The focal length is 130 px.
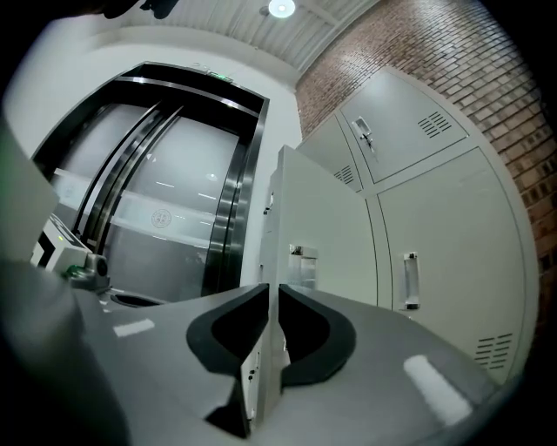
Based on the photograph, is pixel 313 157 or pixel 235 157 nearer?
pixel 313 157

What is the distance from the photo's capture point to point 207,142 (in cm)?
101.5

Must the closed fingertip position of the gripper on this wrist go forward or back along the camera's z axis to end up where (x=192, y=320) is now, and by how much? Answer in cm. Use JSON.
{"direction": "back", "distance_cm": 5.8}

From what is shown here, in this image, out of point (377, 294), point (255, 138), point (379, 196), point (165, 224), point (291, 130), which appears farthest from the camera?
point (291, 130)

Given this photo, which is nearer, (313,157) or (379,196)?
(379,196)

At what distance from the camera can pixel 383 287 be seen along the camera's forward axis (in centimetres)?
20.7

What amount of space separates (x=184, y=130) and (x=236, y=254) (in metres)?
1.24

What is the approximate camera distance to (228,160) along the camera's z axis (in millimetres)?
1071

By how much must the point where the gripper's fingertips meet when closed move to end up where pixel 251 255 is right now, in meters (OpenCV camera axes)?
(-0.137, 0.141, 0.604)

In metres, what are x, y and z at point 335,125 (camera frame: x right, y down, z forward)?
(0.235, -0.388, 0.443)

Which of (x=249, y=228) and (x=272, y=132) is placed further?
(x=272, y=132)

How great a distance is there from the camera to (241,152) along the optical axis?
1.17 m

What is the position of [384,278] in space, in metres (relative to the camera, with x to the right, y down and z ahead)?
(0.217, 0.117, 0.213)

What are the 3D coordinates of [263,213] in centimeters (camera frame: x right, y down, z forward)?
(-9.3, -4.5, 83.5)

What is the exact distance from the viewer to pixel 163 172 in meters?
0.75

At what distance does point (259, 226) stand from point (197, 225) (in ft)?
1.41

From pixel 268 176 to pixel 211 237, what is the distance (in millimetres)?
597

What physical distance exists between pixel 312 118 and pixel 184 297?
218.2cm

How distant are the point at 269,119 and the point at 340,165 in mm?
1325

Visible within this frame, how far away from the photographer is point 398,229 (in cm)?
21.3

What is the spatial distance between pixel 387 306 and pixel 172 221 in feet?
3.46

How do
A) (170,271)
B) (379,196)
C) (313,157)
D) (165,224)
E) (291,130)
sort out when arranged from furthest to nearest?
(291,130) → (165,224) → (170,271) → (313,157) → (379,196)

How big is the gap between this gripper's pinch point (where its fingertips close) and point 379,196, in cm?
31.3

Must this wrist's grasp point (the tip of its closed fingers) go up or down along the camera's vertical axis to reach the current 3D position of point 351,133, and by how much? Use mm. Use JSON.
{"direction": "up", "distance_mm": 352}

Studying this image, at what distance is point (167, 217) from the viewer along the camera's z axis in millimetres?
708

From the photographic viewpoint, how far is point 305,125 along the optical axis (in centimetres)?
149.4

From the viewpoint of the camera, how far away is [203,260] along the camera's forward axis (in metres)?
0.76
